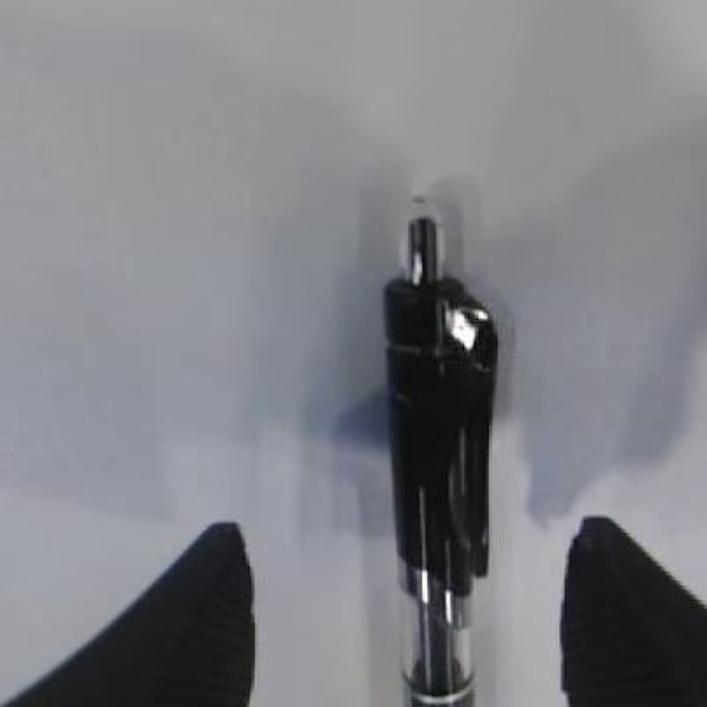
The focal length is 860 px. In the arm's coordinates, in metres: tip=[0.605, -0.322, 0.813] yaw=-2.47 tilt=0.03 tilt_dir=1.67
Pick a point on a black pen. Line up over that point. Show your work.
Black pen: at (440, 503)
Spot straight below the gripper: (403, 518)
Gap right in the image ≈ 0.005 m
Gap up in the image ≈ 0.002 m
Image right, in the arm's axes = (cos(yaw), sin(yaw)) = (cos(-2.47), sin(-2.47)) = (-0.783, -0.622)
Image up, in the arm's axes = (-sin(yaw), cos(yaw)) = (0.622, -0.783)
Move = gap right × image right + gap up × image up = 0.005 × (-0.783, -0.622) + 0.002 × (0.622, -0.783) = (-0.003, -0.005) m
Target = tip + move = (0.605, -0.322) + (-0.003, -0.005) = (0.602, -0.327) m
Distance to move = √((-0.003)² + (-0.005)²) = 0.006 m
Lined up to begin with (within 0.02 m)? 0.006 < 0.02, so yes
